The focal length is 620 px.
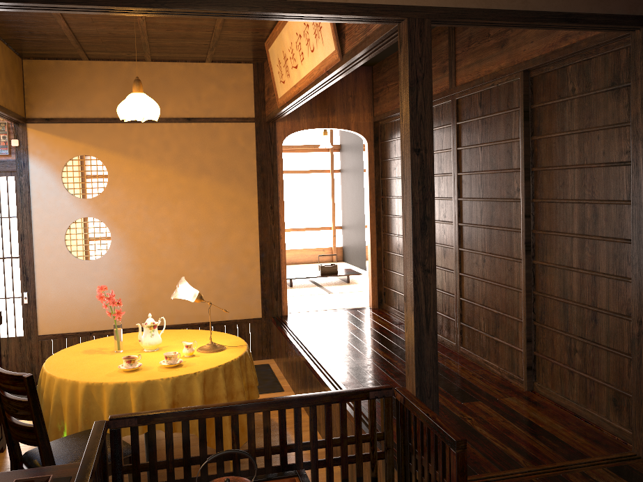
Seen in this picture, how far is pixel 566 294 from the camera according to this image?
11.7 feet

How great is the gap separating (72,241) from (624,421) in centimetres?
750

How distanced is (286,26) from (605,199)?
252cm

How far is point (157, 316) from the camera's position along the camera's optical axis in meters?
6.15

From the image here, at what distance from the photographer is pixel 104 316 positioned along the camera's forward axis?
6.03m

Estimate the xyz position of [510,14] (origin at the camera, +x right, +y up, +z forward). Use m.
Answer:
(0.80, 0.96, 2.59)

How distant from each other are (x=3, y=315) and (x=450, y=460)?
6.83m

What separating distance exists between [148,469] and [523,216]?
263cm

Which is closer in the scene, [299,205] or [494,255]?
[494,255]

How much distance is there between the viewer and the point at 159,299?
20.1ft

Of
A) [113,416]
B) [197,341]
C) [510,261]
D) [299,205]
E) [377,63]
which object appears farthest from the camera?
[299,205]

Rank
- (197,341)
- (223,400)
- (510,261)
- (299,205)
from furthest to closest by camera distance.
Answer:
(299,205), (197,341), (510,261), (223,400)

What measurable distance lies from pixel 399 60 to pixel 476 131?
1.98 m

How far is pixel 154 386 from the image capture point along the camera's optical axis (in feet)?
11.7

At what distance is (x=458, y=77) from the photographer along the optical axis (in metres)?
4.58

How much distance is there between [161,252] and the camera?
6109 millimetres

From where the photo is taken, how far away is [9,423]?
3012 millimetres

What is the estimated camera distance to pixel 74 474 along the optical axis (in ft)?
7.23

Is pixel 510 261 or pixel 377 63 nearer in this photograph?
pixel 510 261

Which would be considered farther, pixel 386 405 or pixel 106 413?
pixel 106 413

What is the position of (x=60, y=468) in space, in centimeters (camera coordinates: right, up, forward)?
(-94, -82, 226)

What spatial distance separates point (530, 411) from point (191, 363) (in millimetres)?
2033

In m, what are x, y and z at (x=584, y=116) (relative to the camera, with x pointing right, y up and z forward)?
(1.42, 0.67, 3.32)
